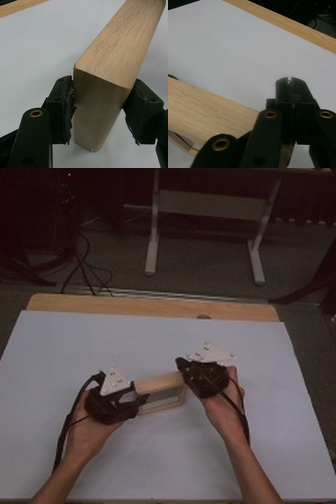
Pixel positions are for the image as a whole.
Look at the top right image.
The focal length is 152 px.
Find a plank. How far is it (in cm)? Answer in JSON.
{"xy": [185, 105], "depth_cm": 8.7}
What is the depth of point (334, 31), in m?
1.545
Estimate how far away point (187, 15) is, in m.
0.400
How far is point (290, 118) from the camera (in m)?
0.079
